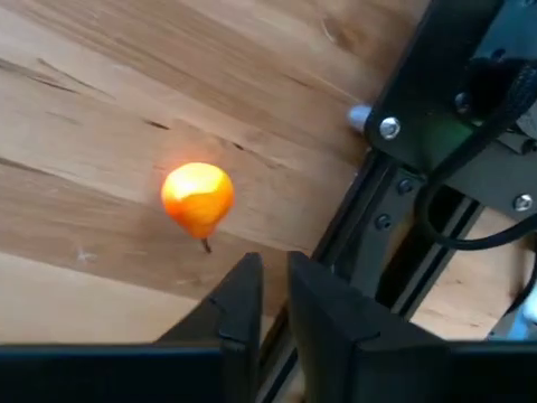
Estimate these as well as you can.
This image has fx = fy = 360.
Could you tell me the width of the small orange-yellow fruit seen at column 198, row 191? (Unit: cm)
2.9 cm
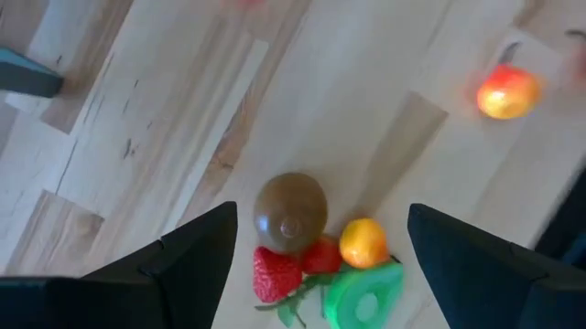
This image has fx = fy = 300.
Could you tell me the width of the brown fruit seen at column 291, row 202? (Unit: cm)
4.6 cm
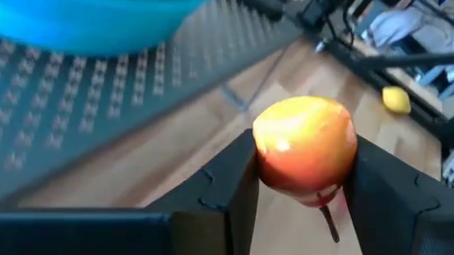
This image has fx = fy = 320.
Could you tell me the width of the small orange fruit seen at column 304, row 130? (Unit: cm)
2.8 cm
